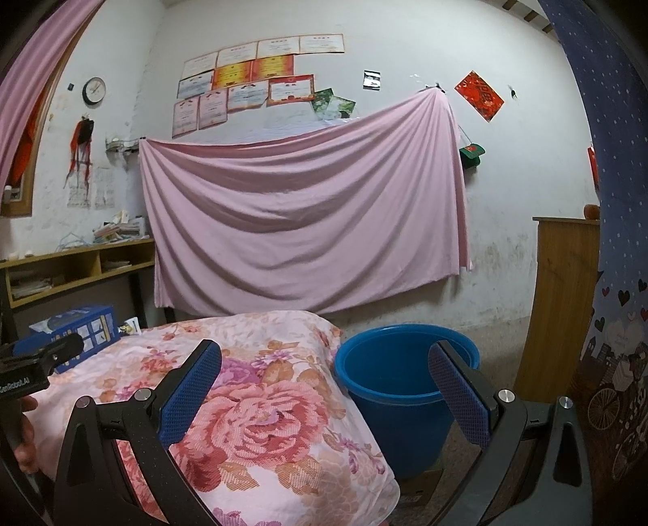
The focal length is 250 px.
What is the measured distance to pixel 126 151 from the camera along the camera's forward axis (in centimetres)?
116.5

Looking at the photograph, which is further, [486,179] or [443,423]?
[486,179]

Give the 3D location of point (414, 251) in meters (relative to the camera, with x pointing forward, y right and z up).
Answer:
(1.220, 0.476, 0.094)

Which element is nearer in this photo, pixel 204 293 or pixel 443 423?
pixel 443 423

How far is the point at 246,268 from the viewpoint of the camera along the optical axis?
4.070 ft

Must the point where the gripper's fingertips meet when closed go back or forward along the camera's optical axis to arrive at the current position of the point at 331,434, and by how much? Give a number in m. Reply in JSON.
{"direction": "forward", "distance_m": 0.079}

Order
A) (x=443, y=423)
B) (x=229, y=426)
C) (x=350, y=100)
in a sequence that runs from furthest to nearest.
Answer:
1. (x=350, y=100)
2. (x=443, y=423)
3. (x=229, y=426)

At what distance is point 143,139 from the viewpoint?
1097 mm

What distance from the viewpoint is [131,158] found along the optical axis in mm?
1212

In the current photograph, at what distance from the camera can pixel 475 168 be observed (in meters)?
1.201

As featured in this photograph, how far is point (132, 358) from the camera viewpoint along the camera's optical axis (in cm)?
30.5

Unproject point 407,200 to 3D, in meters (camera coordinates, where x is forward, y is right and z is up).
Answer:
(1.196, 0.441, 0.357)

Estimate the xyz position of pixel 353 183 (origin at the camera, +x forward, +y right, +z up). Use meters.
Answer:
(1.203, 0.161, 0.435)

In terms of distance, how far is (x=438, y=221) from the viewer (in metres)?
1.194

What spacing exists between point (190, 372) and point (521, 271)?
1.853 m

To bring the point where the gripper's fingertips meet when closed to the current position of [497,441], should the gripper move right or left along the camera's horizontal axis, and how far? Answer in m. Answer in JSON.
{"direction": "right", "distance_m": 0.047}

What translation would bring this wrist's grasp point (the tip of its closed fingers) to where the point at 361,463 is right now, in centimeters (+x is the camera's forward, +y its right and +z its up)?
(5.2, 3.7, -14.7)

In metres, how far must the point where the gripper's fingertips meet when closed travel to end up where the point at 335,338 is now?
0.437

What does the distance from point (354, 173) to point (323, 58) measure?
2.697 ft

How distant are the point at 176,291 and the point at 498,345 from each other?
1.851 m

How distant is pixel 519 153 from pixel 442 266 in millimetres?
1052

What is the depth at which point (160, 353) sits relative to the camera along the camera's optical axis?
33.4cm

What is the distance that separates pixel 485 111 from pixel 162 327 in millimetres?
1981

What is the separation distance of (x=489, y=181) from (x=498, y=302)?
2.580 ft

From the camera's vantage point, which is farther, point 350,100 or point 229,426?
point 350,100

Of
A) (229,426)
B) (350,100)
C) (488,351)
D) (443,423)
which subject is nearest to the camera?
(229,426)

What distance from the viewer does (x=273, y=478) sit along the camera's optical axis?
13.2cm
